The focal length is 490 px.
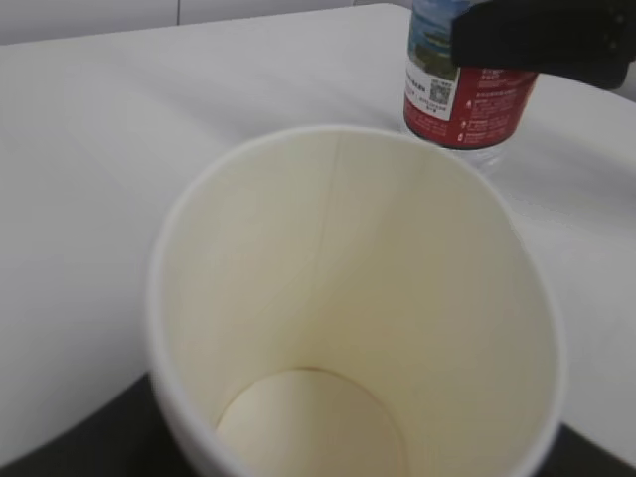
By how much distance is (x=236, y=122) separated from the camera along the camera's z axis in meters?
0.336

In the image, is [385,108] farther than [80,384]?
Yes

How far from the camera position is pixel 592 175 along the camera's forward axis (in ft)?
1.325

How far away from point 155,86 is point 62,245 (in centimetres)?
17.7

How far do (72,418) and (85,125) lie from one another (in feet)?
0.626

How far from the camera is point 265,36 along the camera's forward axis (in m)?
0.498

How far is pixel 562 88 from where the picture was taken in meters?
0.582

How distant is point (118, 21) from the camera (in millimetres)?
433

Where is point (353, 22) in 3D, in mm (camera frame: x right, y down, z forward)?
(44, -251, 618)

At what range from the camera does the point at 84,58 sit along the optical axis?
0.361m

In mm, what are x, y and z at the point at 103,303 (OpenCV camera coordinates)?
(-83, 32, 191)

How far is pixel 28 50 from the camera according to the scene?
1.148ft

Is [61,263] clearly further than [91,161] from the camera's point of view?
No

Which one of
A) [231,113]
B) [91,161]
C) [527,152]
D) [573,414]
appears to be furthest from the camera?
[527,152]

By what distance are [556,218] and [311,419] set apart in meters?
0.249

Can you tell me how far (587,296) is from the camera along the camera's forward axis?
270 millimetres

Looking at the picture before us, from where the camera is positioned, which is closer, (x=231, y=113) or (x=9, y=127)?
(x=9, y=127)

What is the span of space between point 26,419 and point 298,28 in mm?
486

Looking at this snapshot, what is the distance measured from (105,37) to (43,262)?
0.881ft

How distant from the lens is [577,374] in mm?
222

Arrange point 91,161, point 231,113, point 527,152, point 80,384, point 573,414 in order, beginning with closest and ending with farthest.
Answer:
point 80,384 → point 573,414 → point 91,161 → point 231,113 → point 527,152

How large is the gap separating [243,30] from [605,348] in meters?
0.421

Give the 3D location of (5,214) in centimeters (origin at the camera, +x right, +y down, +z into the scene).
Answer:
(-13.9, -0.4, 22.0)
